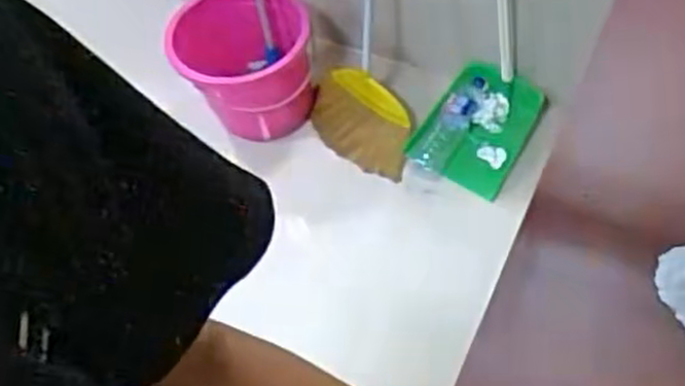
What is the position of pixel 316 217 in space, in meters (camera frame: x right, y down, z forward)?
(-0.057, 0.061, 2.062)

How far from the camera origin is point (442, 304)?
6.463 feet

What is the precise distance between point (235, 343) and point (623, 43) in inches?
53.62

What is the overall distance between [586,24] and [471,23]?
0.289 metres

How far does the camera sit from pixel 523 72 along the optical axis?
1.813 metres

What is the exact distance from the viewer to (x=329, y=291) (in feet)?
6.877

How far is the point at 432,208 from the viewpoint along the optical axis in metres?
1.902

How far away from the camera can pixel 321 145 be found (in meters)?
1.994

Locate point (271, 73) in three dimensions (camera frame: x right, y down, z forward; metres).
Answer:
(-0.168, -0.302, 1.981)

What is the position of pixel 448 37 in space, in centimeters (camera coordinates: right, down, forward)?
(26.2, -38.2, 184.4)

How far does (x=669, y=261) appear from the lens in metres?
0.888

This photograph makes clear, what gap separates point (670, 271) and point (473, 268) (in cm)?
102.7

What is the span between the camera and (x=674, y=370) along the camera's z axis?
0.837 m

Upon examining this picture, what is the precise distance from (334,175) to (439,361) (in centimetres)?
55.1

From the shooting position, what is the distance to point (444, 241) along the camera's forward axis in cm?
191.4

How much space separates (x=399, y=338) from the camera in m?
2.038

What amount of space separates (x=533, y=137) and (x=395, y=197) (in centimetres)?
37.7
